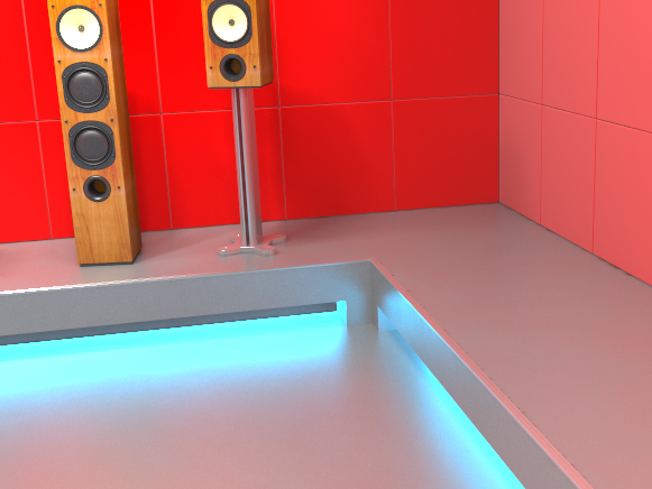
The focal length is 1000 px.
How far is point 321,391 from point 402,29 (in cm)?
187

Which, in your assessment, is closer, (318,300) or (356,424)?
(356,424)

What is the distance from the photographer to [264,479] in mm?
2593

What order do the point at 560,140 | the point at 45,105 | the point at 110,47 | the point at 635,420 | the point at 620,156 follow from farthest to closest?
the point at 45,105 → the point at 560,140 → the point at 110,47 → the point at 620,156 → the point at 635,420

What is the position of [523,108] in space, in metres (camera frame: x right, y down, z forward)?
(0.84, -0.58, 4.21)

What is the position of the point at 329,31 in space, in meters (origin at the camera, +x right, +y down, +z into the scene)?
(0.02, -0.91, 4.28)

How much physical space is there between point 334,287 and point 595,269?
0.95 m

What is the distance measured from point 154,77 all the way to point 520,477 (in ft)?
8.36

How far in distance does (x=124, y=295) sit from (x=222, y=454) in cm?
102

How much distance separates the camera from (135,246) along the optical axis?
3.88 metres

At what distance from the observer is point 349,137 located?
14.4ft

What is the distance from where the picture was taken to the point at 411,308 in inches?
125

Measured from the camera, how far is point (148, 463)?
8.92ft

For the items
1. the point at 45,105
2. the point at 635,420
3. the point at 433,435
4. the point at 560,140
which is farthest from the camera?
the point at 45,105

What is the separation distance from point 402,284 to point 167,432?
958 mm

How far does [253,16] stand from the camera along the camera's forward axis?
3640mm

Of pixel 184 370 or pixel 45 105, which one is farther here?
pixel 45 105

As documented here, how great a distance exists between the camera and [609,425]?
2.22 metres

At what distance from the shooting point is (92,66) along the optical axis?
11.9ft

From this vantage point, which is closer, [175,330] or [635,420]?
[635,420]

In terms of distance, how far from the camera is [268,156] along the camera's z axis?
436 cm

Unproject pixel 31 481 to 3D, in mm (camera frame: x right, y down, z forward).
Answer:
(-775, 627, 2653)

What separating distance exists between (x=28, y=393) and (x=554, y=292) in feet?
5.72
